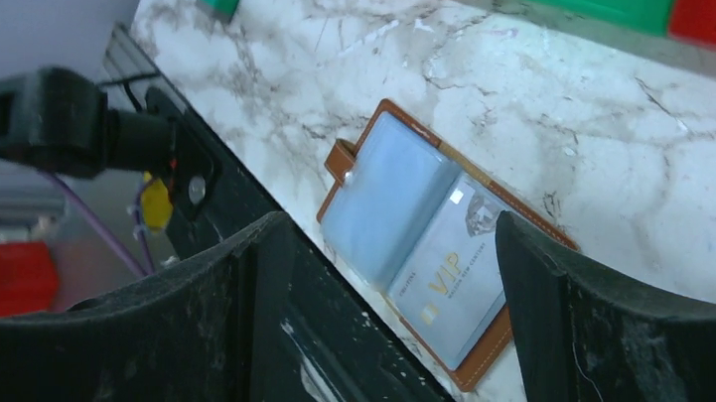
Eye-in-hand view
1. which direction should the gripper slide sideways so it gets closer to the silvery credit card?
right
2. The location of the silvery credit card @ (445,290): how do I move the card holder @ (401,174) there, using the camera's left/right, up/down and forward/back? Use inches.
1.0 to the right; 2.6 down; 0.7 back
